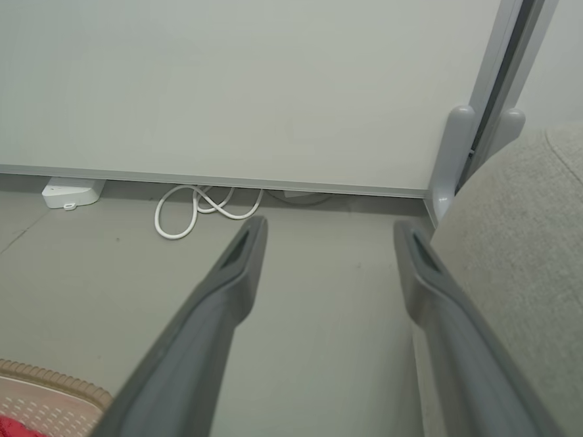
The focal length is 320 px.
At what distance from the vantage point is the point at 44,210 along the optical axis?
67.2 centimetres

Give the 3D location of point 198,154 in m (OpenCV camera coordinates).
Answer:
(-0.161, -0.111, 0.581)

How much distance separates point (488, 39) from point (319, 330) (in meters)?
0.46

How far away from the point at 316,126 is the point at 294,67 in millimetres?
95

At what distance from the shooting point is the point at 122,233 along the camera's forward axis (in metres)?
0.62

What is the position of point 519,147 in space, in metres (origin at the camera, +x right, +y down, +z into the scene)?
(0.165, -0.052, 0.212)

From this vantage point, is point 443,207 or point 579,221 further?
point 443,207

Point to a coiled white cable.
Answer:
(203, 207)

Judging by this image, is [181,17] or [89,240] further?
[89,240]

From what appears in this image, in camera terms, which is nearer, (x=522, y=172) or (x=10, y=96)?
(x=522, y=172)

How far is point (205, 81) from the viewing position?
49.2 centimetres

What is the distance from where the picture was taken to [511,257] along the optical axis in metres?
0.17

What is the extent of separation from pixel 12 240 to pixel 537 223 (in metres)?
0.77

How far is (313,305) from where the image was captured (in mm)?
488

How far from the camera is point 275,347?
0.44 m

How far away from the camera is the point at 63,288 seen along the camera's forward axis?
528 millimetres

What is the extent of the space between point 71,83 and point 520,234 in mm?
631

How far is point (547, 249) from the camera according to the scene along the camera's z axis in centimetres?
14.5
